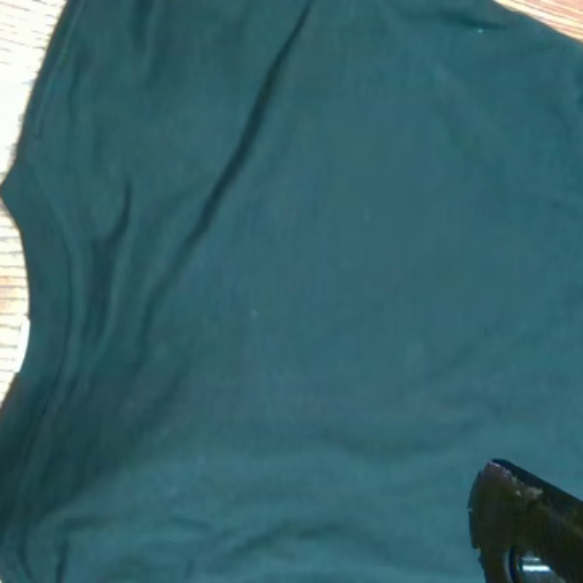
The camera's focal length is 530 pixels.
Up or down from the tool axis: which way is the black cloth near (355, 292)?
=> down
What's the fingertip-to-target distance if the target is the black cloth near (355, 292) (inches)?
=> 9.3
